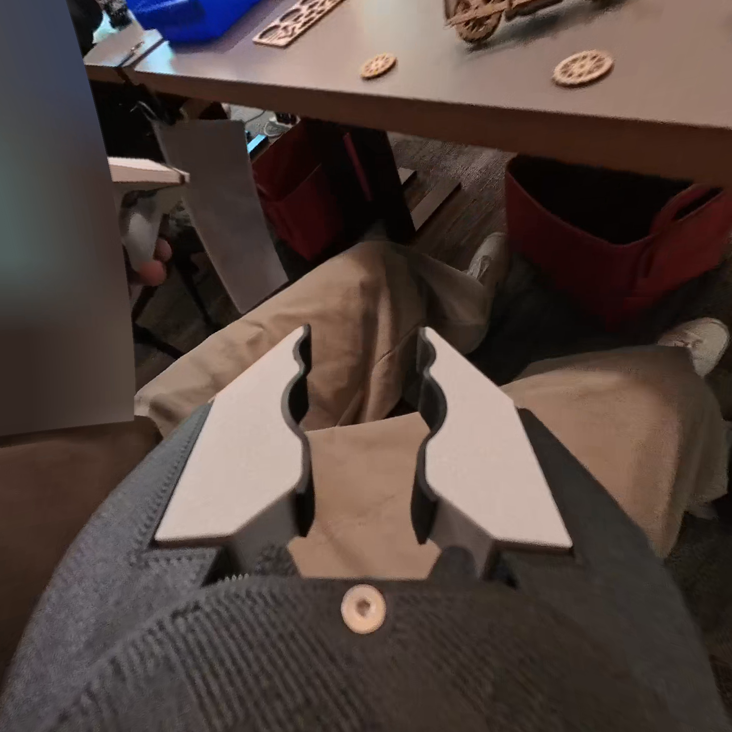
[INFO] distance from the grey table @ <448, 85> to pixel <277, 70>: 0.238m
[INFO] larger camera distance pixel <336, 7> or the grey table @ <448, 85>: Pixel <336, 7>
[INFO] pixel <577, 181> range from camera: 0.831m
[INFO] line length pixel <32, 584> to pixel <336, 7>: 0.612m
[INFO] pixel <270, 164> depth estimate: 1.364m
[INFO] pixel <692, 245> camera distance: 0.717m
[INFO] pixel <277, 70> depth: 0.399m
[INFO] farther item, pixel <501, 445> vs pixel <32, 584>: Pixel <32, 584>
